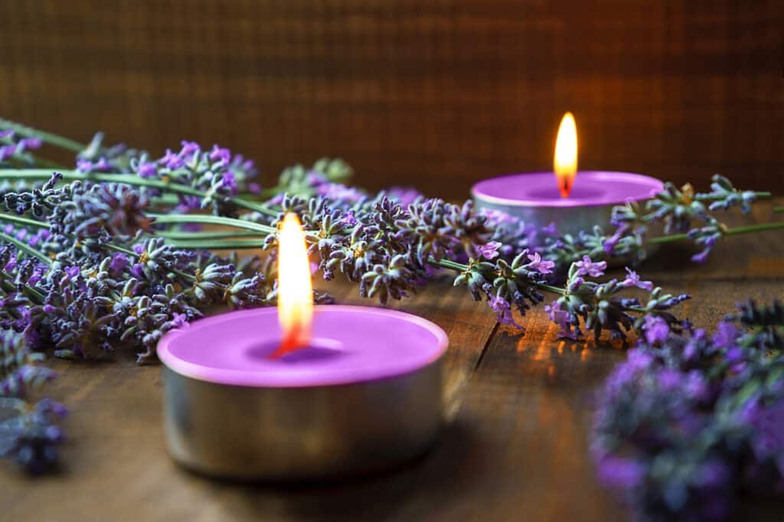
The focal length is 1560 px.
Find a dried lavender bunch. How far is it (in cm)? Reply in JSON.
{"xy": [672, 216], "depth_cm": 26.5}
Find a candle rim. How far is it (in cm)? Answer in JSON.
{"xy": [282, 378], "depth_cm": 20.2}
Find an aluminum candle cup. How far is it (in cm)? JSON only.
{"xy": [301, 395], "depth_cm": 20.1}
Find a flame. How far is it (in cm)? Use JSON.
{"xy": [293, 287], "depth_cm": 22.0}
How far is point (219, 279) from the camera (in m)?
0.264
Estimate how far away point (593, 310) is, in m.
0.252
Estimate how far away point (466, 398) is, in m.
0.238
